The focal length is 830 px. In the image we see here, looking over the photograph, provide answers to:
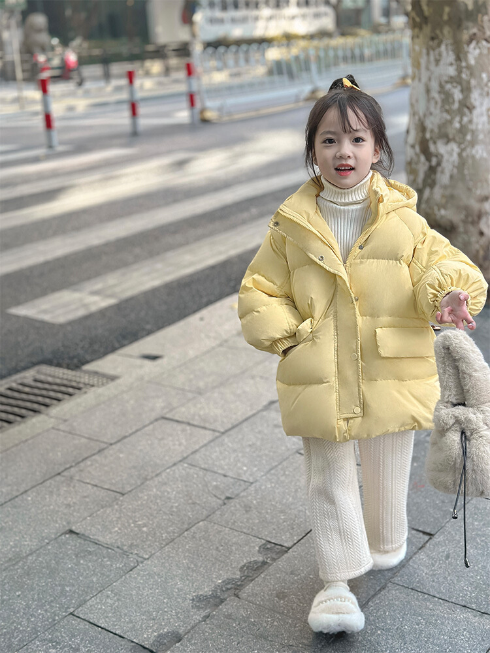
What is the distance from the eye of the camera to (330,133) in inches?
91.7

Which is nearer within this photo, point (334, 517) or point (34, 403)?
point (334, 517)

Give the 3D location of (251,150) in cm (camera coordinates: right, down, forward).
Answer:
(10, -262, 1238)

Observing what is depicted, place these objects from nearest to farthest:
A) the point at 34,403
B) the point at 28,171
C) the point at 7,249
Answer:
1. the point at 34,403
2. the point at 7,249
3. the point at 28,171

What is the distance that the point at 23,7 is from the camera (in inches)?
843

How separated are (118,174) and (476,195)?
6.77 m

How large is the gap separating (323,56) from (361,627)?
19249 millimetres

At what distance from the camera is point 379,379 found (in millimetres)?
2398

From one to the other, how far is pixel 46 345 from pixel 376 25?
37.0 m

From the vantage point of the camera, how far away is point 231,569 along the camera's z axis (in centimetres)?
286

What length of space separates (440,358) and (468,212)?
3.26 metres

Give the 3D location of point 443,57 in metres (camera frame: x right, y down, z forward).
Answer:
(1.22, -1.65, 5.10)

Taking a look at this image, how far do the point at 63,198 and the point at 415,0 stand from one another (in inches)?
224

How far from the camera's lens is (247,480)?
3455 mm

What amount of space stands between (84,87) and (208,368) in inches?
908

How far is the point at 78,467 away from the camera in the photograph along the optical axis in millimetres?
3715

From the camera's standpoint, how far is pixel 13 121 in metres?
18.7

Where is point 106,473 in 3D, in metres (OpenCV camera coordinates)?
(-0.60, 0.64, 3.63)

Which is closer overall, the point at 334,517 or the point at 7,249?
the point at 334,517

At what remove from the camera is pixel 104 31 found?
3512 centimetres

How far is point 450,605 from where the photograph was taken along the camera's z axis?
101 inches

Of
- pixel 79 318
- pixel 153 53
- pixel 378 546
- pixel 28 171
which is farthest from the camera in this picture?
pixel 153 53

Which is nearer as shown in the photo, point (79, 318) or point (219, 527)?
point (219, 527)
